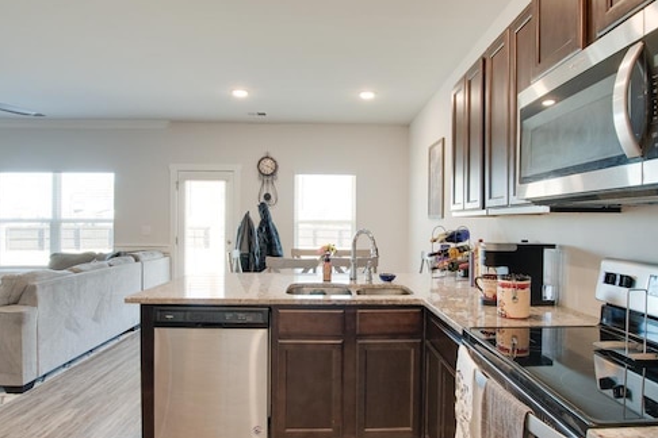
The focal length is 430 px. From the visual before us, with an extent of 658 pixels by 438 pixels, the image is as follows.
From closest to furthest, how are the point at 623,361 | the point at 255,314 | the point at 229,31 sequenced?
the point at 623,361 → the point at 255,314 → the point at 229,31

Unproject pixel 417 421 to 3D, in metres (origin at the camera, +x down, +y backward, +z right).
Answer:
(1.07, -2.21, 0.47)

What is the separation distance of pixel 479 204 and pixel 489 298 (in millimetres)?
497

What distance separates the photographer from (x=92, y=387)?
3.32 meters

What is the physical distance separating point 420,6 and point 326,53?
98 centimetres

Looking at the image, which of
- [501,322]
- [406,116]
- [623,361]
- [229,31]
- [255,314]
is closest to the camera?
[623,361]

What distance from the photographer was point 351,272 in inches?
114

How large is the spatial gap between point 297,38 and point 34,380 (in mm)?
3297

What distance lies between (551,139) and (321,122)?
15.6 feet

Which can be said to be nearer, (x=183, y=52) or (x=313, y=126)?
(x=183, y=52)

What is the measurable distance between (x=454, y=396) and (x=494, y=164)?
1.08 metres

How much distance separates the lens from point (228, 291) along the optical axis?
2416 mm

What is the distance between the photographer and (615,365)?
3.74 ft

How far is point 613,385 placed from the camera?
995 millimetres

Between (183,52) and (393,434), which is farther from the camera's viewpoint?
(183,52)

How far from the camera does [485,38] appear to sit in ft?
10.0

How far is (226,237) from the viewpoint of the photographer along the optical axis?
601 centimetres

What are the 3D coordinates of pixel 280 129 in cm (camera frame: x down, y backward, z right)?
(-125, -601, -66)

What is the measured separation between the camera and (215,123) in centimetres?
603

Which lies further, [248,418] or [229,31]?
[229,31]

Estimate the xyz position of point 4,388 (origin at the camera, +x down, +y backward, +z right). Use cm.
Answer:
(128, -326, -243)

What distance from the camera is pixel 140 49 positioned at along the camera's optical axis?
350cm

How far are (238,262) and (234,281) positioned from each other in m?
1.86
